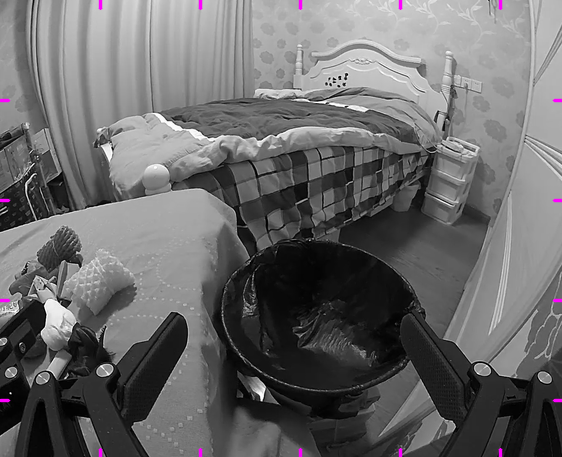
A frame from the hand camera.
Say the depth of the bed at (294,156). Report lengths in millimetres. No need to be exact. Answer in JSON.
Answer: {"value_mm": 760}
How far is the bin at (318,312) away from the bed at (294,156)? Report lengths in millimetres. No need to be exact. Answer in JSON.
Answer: {"value_mm": 485}
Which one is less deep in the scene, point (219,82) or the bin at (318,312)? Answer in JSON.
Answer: {"value": "bin at (318,312)"}
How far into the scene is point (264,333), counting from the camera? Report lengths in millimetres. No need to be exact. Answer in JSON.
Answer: {"value_mm": 349}
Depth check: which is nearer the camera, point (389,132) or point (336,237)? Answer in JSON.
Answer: {"value": "point (389,132)"}
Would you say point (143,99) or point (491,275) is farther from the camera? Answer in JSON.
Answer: {"value": "point (143,99)"}
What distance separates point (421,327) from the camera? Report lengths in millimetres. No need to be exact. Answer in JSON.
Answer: {"value_mm": 87}
